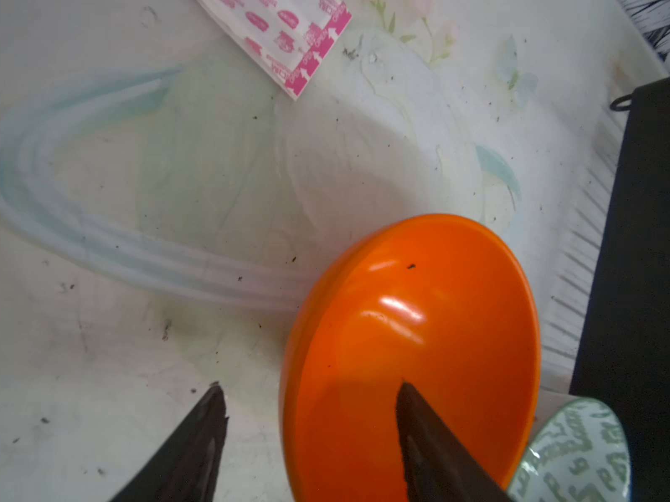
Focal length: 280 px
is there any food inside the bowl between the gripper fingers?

No, there's no food in the bowl.

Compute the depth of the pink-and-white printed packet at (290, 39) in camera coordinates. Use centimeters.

I'd say 12.5 centimetres.

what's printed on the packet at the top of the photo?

It has small pink cup-like shapes on white, with a darker pink patterned border.

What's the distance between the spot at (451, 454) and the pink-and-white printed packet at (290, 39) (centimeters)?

Roughly 15.3 centimetres.

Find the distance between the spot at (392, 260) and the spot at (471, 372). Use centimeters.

My estimate is 6.5 centimetres.

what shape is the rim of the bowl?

The bowl's rim is round, looking like an oval from this angle.

